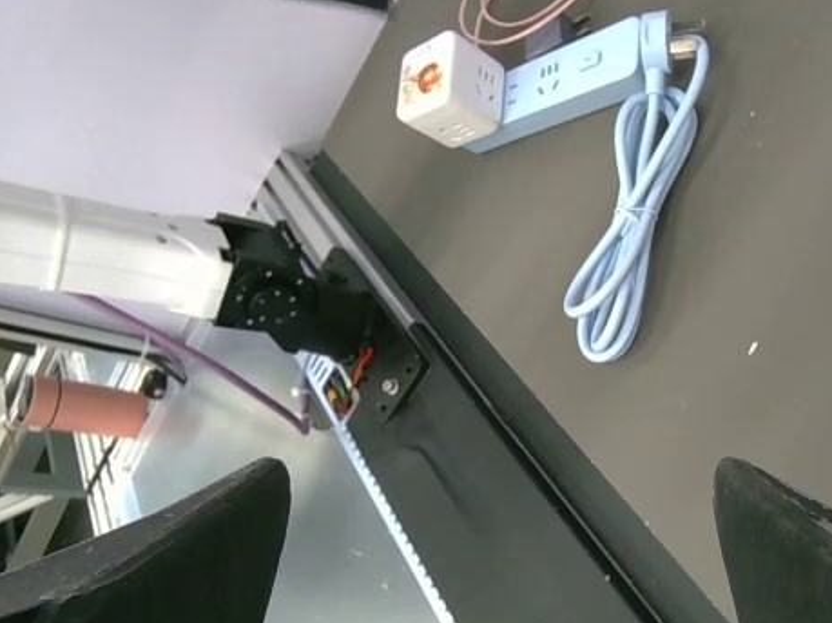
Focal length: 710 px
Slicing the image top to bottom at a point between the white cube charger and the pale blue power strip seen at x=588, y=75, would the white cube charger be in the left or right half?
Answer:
Left
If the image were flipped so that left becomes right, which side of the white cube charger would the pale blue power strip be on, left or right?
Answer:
Left
